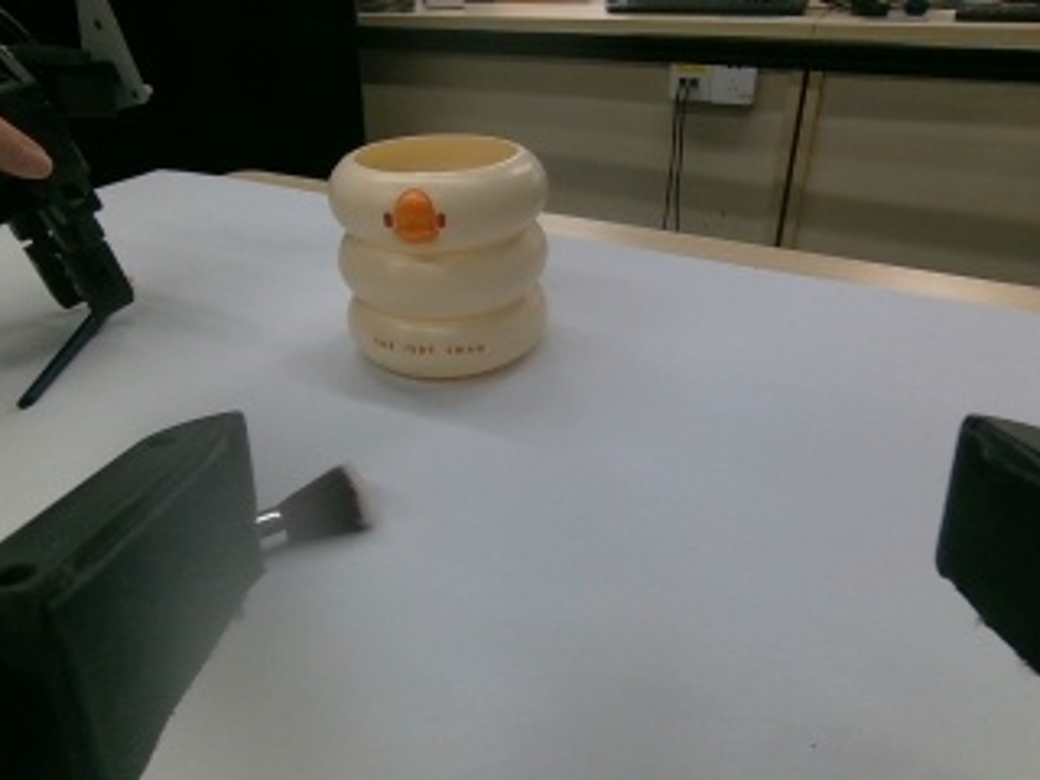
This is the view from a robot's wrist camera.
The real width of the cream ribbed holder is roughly 9.6 cm.
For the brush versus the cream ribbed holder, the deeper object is the cream ribbed holder.
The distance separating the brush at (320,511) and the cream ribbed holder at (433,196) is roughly 13.6 cm.
